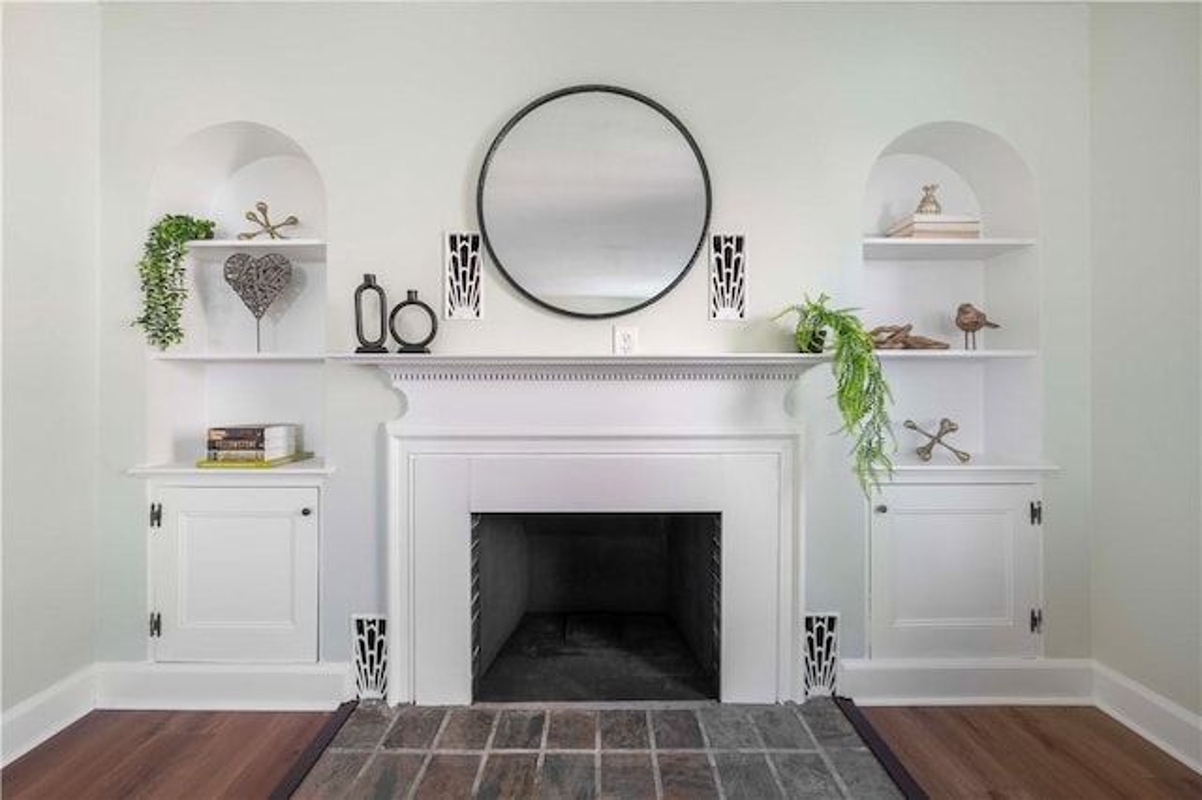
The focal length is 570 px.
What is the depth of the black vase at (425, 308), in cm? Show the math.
Edges: (413, 289), (413, 353)
Real size: about 22.9 cm
Size in pixels = 353 - 289 = 64 px
Depth = focal length * real size / size in pixels = 570 * 22.9 / 64 = 204.0 cm
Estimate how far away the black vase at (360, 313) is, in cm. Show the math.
Edges: (370, 273), (371, 353)
Real size: about 27.9 cm
Size in pixels = sqrt((371 - 370)^2 + (353 - 273)^2) = 80 px
Depth = focal length * real size / size in pixels = 570 * 27.9 / 80 = 198.8 cm
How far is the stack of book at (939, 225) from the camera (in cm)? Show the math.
Edges: (888, 230), (981, 229)
Real size: about 35.4 cm
Size in pixels = sqrt((981 - 888)^2 + (230 - 229)^2) = 93 px
Depth = focal length * real size / size in pixels = 570 * 35.4 / 93 = 217.0 cm
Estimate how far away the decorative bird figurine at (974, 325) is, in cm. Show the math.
Edges: (964, 303), (974, 350)
Real size: about 18.9 cm
Size in pixels = sqrt((974 - 964)^2 + (350 - 303)^2) = 48 px
Depth = focal length * real size / size in pixels = 570 * 18.9 / 48 = 224.4 cm
